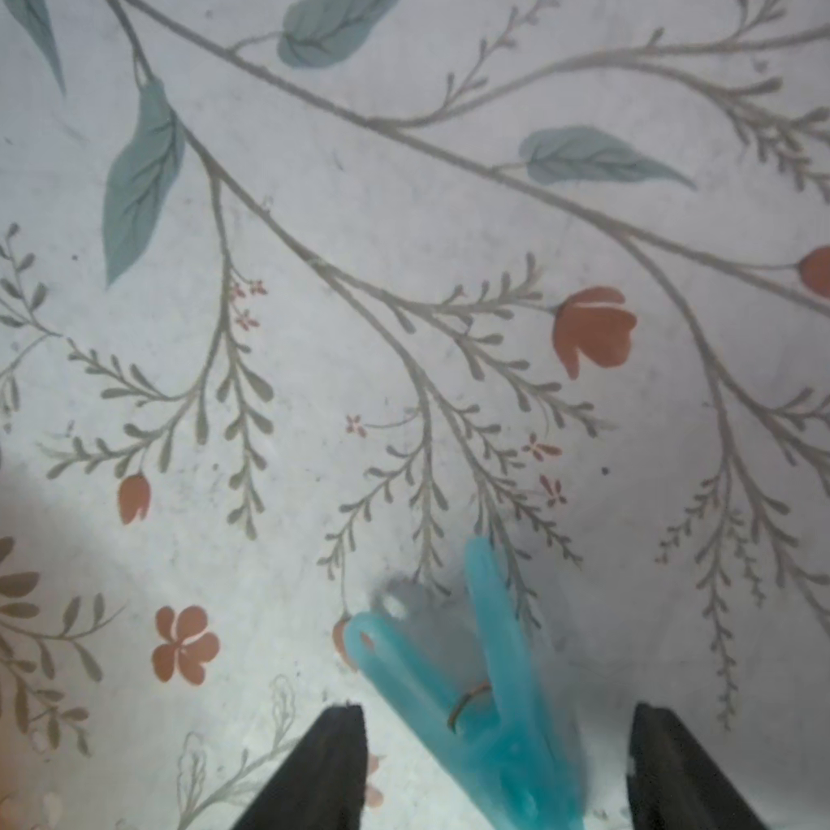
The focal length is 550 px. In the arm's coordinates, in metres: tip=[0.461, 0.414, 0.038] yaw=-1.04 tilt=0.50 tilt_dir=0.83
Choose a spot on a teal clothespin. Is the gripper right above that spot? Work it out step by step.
Teal clothespin: at (522, 754)
Where the gripper would land: (503, 727)
Gap right in the image ~ 0.003 m
Gap up in the image ~ -0.004 m
Image right, in the arm's axes = (cos(yaw), sin(yaw)) = (cos(-1.04), sin(-1.04)) = (0.506, -0.862)
Image up, in the arm's axes = (-sin(yaw), cos(yaw)) = (0.862, 0.506)
Move = gap right * image right + gap up * image up = 0.003 * (0.506, -0.862) + (-0.004) * (0.862, 0.506) = (-0.002, -0.005) m
New position = tip + move = (0.461, 0.414) + (-0.002, -0.005) = (0.459, 0.409) m
Distance to move = sqrt((-0.002)**2 + (-0.005)**2) = 0.005 m
Lined up (within 0.02 m)? 0.005 < 0.02, so yes
